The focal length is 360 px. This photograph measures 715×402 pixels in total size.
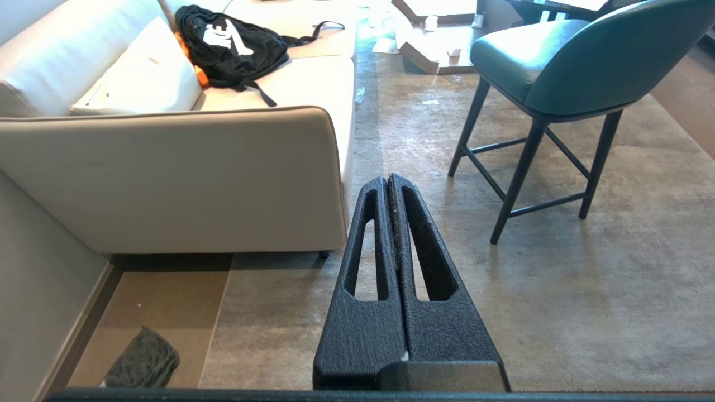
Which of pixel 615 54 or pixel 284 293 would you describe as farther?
pixel 284 293

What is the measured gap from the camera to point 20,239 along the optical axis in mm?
955

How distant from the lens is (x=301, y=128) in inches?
31.10

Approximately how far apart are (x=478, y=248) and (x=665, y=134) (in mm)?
1165

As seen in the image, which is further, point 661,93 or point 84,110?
point 661,93

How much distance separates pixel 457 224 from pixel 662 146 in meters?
1.082

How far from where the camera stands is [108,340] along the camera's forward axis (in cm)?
115.5

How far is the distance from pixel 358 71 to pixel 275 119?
1462 millimetres

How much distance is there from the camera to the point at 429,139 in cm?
169.1

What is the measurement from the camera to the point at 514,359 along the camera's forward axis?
105.2 centimetres

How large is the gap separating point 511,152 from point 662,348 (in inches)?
34.89

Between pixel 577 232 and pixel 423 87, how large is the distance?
1.083 m

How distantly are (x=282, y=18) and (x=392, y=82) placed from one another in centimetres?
66.4

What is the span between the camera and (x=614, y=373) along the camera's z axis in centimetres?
102.9

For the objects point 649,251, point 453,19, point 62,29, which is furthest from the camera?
point 453,19

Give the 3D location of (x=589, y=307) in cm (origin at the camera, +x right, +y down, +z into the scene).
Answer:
(74.1, 33.2, 114.8)

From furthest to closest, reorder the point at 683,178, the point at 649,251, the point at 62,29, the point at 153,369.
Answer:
the point at 683,178
the point at 649,251
the point at 153,369
the point at 62,29

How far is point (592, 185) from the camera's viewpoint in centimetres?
125.3

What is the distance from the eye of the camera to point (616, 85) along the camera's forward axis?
2.880 ft

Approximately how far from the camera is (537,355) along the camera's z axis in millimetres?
1059

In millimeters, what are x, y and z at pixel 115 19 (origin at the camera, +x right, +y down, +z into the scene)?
(-744, -566, 1085)

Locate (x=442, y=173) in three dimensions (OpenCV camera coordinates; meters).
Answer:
(0.359, -0.131, 1.551)

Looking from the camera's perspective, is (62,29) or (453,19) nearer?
(62,29)
